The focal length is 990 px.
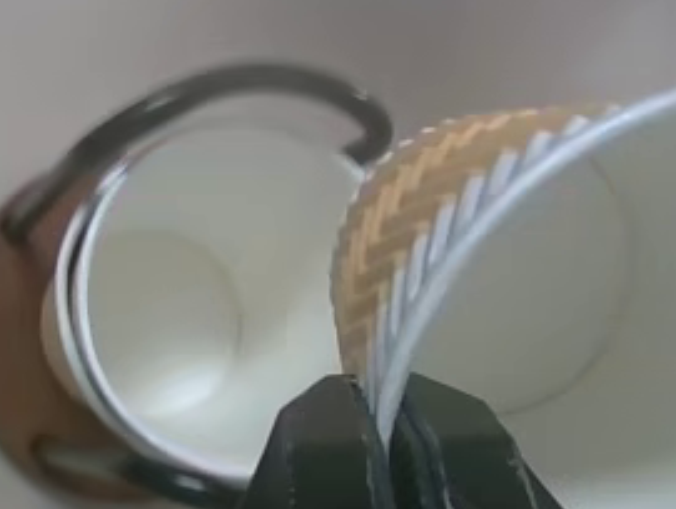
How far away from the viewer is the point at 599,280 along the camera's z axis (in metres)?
0.140

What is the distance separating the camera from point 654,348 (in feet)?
0.448

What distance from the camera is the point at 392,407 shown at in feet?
0.267

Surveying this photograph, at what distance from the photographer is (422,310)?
0.083 m

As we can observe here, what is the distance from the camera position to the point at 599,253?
0.453 feet

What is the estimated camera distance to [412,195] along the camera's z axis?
0.095 meters

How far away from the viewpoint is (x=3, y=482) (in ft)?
0.885

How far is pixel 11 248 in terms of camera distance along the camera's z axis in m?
0.276

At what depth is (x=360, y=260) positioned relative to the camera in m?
0.099

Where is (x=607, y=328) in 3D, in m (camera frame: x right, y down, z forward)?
(0.038, 0.011, 0.143)
